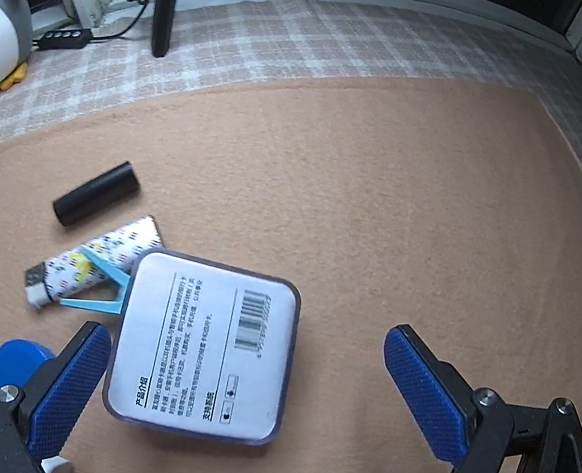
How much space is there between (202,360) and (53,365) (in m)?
0.053

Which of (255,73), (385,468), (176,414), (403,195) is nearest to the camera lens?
(176,414)

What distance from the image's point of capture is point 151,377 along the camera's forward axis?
101 mm

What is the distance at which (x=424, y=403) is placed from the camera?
82 mm

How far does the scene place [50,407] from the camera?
0.192 ft

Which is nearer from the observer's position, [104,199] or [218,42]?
[104,199]

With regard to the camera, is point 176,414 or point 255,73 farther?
point 255,73

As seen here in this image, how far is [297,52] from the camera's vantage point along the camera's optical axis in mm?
238

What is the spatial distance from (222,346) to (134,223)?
0.080 m

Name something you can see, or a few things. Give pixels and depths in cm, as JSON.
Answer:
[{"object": "patterned lighter", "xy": [131, 241], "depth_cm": 14.6}, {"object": "white charger plug", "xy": [61, 472], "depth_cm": 9.3}, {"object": "blue disc", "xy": [16, 364], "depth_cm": 10.7}, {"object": "black cylinder", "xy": [96, 193], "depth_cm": 15.1}, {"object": "square white-labelled box", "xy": [203, 345], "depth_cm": 11.0}]

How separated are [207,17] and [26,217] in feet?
0.788

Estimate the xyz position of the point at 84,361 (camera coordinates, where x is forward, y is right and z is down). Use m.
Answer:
(0.082, -0.064, 0.041)

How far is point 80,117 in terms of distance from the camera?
0.185m

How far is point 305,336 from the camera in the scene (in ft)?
0.492

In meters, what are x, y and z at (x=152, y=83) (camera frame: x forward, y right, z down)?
(0.206, -0.099, -0.114)

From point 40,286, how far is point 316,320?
14.3 cm

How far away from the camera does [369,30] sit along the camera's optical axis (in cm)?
27.1

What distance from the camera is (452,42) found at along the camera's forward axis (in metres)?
0.293
